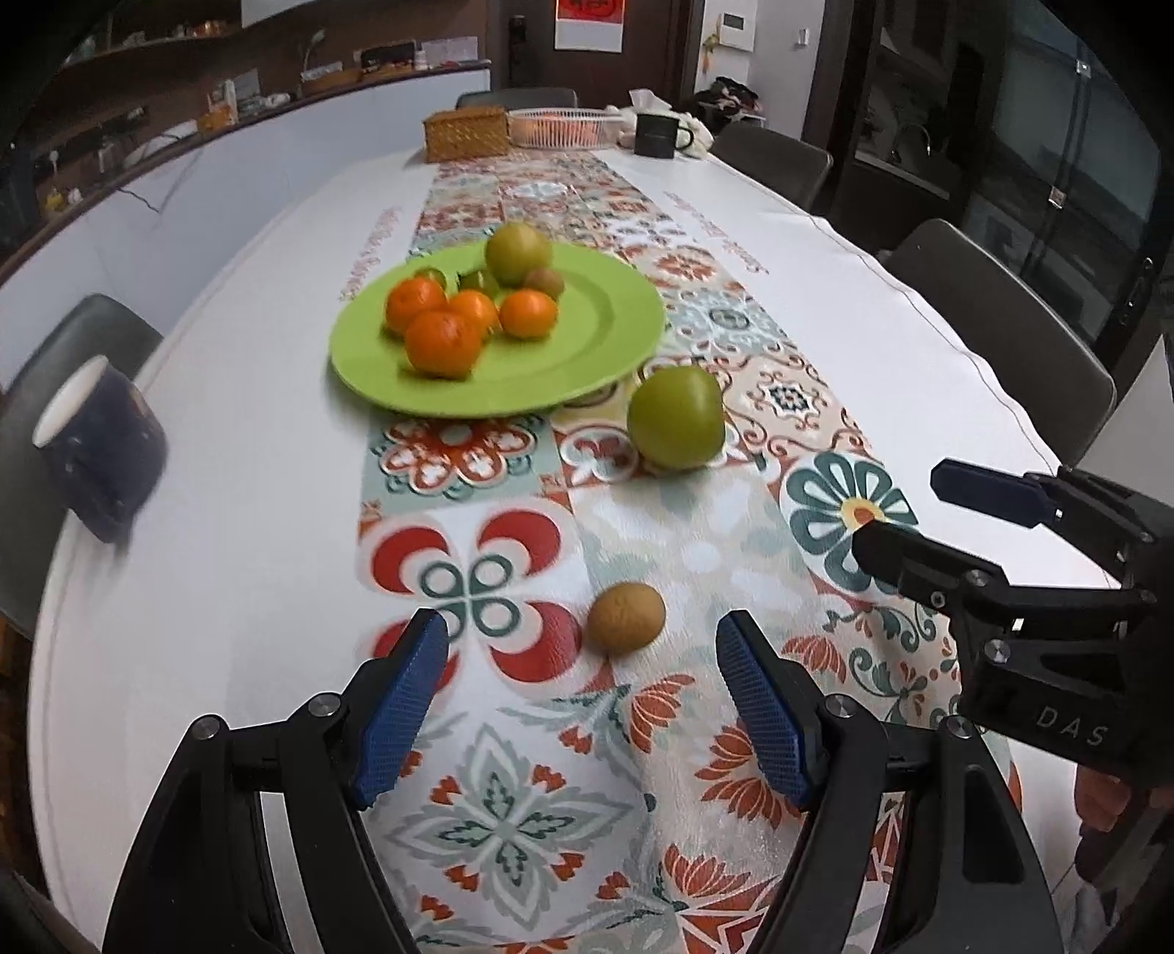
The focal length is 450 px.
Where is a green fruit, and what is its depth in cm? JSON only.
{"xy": [674, 412], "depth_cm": 18.5}
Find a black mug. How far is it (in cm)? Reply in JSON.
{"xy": [654, 130], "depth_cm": 64.6}
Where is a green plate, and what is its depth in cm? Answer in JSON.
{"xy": [609, 326], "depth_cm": 26.9}
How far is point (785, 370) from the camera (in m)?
0.273
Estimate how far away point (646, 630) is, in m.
0.150
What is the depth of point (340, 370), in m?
0.222
